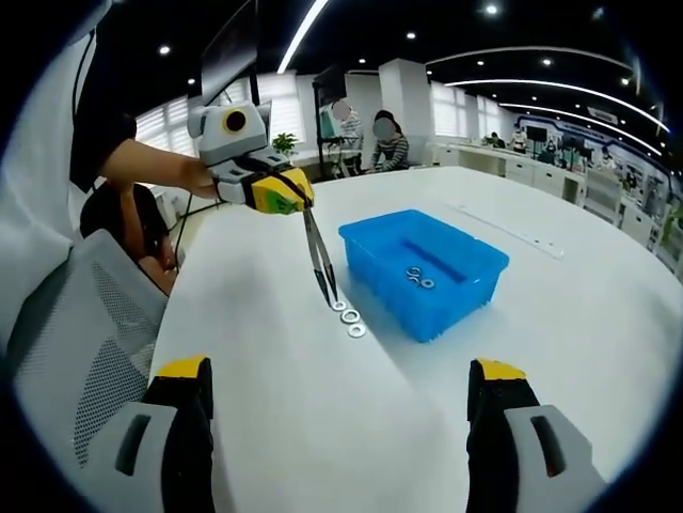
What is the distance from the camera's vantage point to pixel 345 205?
20.35 inches

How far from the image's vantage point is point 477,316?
0.619ft

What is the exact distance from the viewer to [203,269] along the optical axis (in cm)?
32.5

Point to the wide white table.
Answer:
(598, 320)

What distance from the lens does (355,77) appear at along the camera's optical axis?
3.554m

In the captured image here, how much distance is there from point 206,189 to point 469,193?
626mm

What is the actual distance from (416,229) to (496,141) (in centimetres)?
530.2

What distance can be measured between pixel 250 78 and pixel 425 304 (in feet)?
3.618

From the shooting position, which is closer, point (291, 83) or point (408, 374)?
point (408, 374)

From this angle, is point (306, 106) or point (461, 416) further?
point (306, 106)

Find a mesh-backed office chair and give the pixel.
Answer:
(95,353)

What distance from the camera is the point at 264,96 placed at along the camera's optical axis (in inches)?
128.00

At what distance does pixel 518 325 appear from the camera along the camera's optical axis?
0.167 meters

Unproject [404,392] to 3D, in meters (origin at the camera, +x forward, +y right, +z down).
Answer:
(0.139, 0.045, 0.095)

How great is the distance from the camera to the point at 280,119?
3.567m

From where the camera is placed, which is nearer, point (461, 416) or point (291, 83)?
point (461, 416)

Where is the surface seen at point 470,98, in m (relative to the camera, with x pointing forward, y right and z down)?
(4.100, 3.378, -4.291)

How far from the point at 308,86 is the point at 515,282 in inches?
189.87

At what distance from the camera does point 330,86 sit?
1.472 meters
